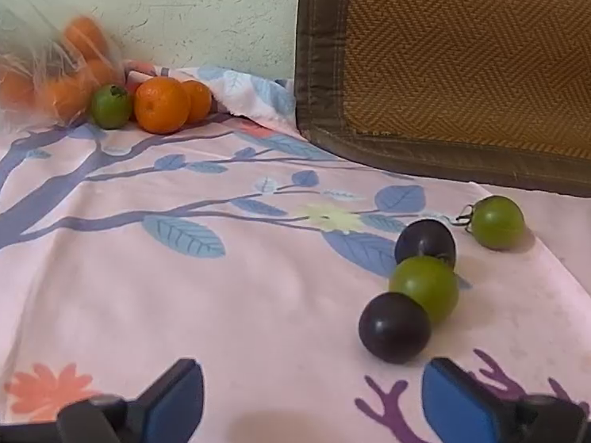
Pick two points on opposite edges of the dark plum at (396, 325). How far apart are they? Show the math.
Physical size ≈ 2.4 cm
Opposite edges: (371, 354), (416, 303)
Size in pixels = √((416 − 371)² + (354 − 303)²) = 68 px
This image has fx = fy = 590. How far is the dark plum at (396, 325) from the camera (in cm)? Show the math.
Distance = focal length × physical size ÷ size in pixels = 590 × 2.4 ÷ 68 = 20.8 cm
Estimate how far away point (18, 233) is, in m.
0.238
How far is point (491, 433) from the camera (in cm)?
10.5
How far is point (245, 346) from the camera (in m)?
0.206
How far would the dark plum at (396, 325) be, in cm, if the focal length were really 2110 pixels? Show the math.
Distance = focal length × physical size ÷ size in pixels = 2110 × 2.4 ÷ 68 = 74.5 cm
